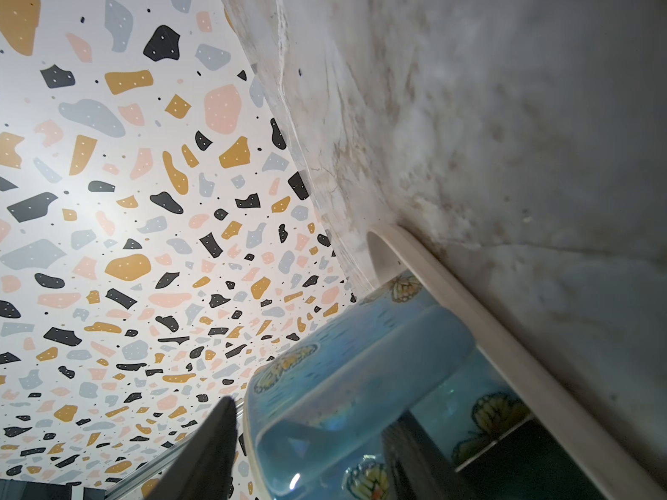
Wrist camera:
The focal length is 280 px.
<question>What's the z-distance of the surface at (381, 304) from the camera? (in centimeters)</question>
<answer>14.3 cm</answer>
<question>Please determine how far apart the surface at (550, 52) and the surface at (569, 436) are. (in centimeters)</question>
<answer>9.5 cm</answer>
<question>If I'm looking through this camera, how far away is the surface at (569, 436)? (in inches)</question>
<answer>3.5 in</answer>
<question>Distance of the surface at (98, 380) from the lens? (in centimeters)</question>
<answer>57.4 cm</answer>
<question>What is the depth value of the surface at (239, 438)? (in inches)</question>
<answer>31.1 in</answer>
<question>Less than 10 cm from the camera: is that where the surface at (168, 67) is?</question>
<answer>no</answer>
